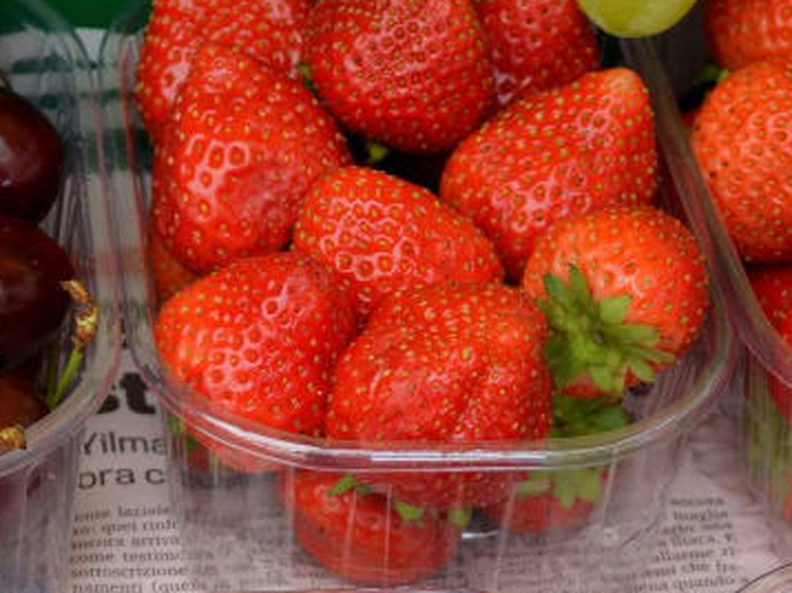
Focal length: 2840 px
### Please work out how wide the plastic berry container at x=271, y=459 is.
9.7 centimeters

